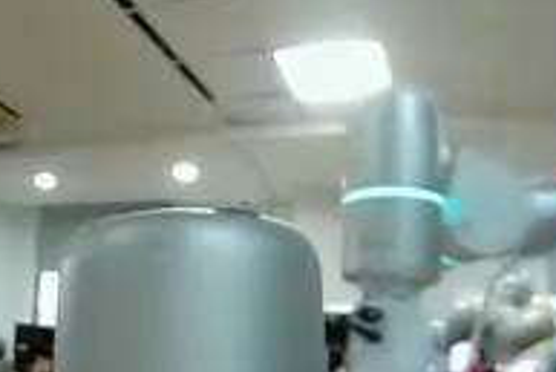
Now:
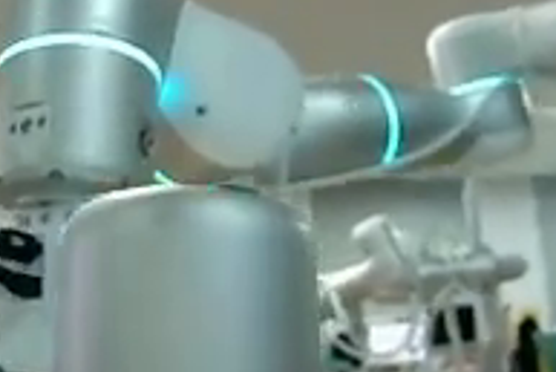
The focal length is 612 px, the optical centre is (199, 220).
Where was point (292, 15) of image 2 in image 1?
[523, 38]
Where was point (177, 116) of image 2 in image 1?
[457, 232]
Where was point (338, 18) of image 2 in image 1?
out of view
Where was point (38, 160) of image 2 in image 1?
[385, 268]
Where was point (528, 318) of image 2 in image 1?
out of view
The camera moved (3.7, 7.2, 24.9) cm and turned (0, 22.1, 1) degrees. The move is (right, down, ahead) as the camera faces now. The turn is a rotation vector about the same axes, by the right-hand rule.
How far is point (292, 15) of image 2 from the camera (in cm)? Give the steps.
Same point in image 1: (523, 38)
Lens distortion: too large to triangulate
Estimated depth ≈ 304.8 cm
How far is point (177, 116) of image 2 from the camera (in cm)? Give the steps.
Same point in image 1: (457, 232)
Lens distortion: too large to triangulate
Estimated depth ≈ 36.3 cm
